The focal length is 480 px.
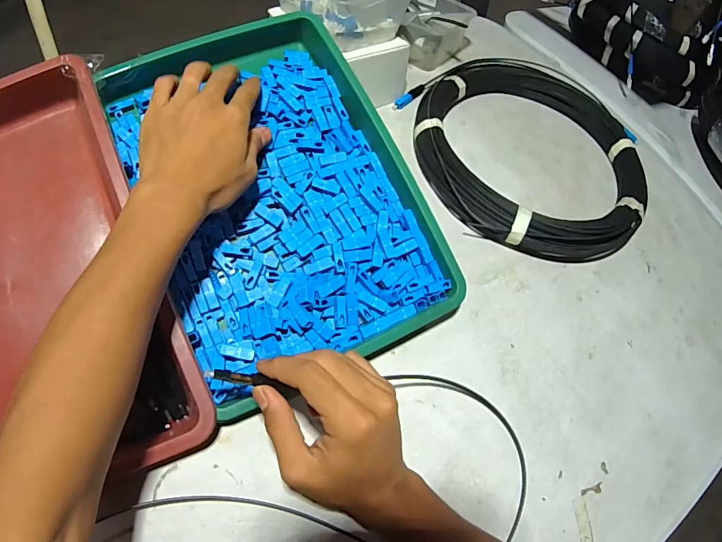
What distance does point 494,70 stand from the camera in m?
0.566

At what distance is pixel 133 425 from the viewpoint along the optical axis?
31.5 cm

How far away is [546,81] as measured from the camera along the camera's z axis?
56.9 centimetres

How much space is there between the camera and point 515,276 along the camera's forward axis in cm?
44.8

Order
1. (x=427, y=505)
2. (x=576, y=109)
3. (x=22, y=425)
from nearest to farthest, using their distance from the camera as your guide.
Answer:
1. (x=22, y=425)
2. (x=427, y=505)
3. (x=576, y=109)

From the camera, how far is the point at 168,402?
1.103 ft

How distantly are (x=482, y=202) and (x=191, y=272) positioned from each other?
279 millimetres

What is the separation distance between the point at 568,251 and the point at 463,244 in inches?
4.36

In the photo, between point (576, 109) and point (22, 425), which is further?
point (576, 109)

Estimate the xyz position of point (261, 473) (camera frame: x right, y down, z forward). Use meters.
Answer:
(-0.070, 0.155, 0.332)

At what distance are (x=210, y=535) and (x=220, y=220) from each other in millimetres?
254

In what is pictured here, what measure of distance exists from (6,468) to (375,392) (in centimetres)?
20.8

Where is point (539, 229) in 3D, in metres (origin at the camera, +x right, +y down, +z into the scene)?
(0.177, -0.037, 0.442)

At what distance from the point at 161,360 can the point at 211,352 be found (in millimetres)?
40

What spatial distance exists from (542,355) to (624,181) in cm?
26.4

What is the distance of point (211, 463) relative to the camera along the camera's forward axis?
13.00 inches

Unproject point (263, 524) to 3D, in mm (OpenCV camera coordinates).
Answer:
(-64, 189, 311)

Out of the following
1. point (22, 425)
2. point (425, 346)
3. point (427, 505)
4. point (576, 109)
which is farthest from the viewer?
point (576, 109)

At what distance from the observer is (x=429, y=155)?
1.594ft

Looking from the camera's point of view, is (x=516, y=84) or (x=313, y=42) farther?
(x=516, y=84)

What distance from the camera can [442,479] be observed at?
34.4 cm

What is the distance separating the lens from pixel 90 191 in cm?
36.1

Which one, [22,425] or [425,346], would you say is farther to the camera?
[425,346]
